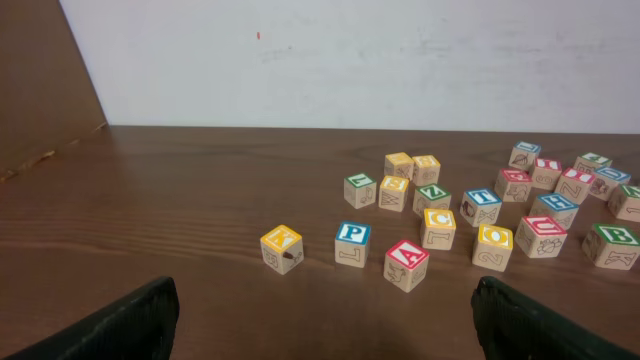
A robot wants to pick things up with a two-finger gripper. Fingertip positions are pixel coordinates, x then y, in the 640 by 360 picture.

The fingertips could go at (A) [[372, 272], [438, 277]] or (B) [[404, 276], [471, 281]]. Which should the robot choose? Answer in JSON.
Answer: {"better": "A", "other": "finger_hits_object"}

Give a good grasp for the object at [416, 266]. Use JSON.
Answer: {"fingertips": [[378, 249], [437, 299]]}

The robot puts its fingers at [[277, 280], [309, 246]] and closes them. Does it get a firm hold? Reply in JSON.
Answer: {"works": true}

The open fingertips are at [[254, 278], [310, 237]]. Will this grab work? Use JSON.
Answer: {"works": true}

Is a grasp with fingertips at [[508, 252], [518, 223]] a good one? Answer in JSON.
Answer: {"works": false, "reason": "finger_hits_object"}

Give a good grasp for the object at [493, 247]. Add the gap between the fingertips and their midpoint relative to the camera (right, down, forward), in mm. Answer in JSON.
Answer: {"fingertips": [[461, 246], [518, 260]], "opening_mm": 52, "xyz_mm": [166, 73, 322]}

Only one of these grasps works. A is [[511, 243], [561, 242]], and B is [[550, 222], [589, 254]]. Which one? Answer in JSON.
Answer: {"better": "A", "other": "misses"}

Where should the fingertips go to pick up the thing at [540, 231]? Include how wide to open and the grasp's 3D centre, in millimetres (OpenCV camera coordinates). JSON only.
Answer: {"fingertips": [[501, 240], [572, 245]], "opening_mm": 69, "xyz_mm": [220, 64, 332]}

